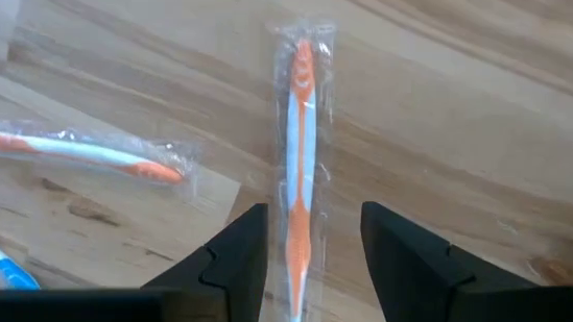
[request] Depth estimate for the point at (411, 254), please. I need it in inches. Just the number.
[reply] 2.8
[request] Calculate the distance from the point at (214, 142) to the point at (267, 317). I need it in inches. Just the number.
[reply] 3.9
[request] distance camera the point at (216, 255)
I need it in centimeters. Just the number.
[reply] 6.9
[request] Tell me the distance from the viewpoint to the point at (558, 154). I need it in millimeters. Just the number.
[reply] 156
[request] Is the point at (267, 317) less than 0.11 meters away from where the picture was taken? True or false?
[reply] false
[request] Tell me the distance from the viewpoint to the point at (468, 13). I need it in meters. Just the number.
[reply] 0.152
